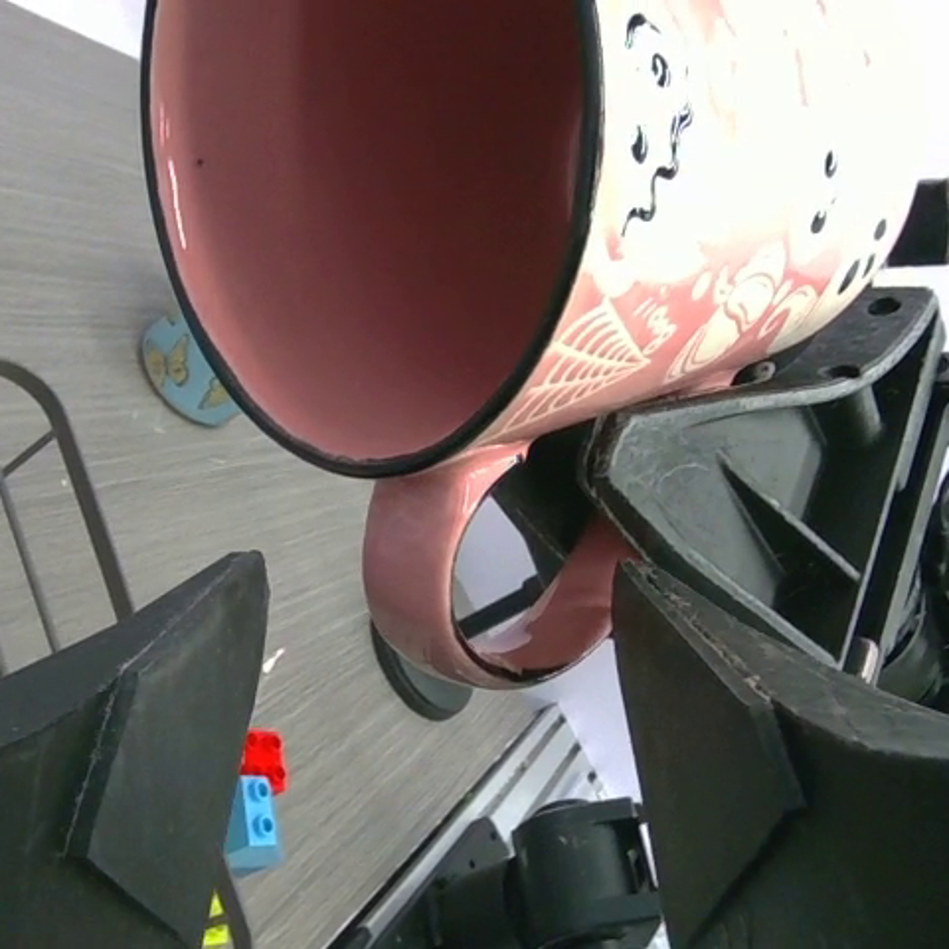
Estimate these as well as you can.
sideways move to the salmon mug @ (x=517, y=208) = Right: 1.6 centimeters.
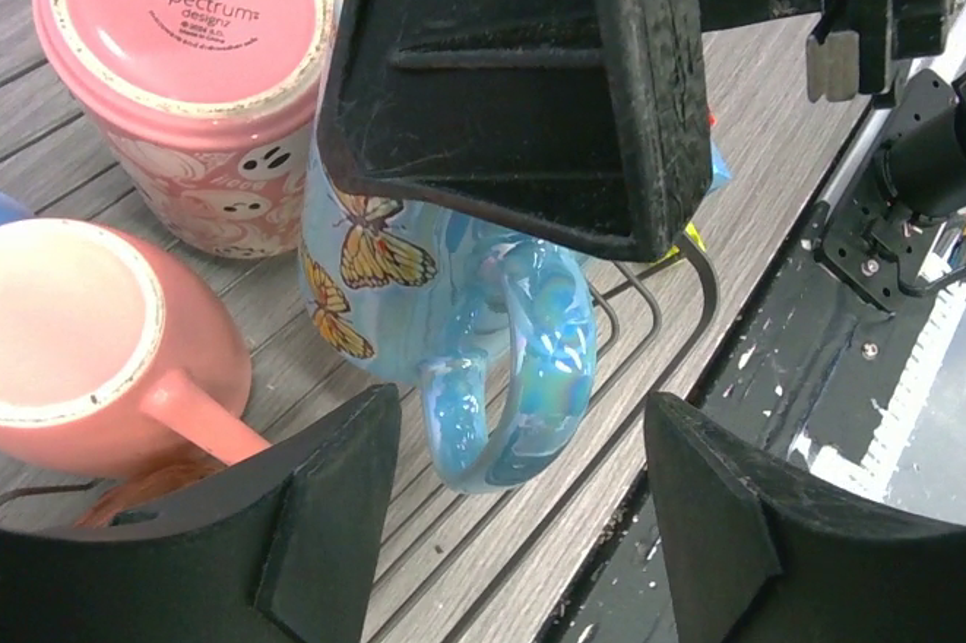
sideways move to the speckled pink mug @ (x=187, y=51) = Left: 9.6 centimeters.
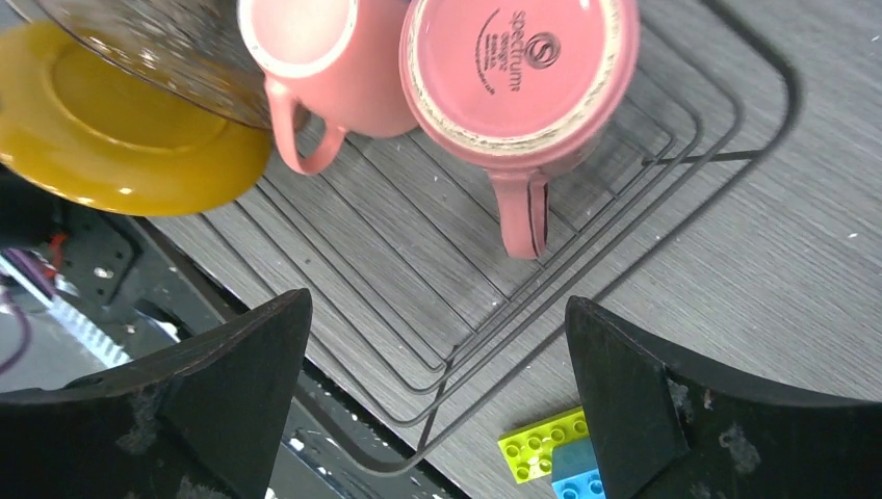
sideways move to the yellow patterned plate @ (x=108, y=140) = Left: 17.5 centimeters.
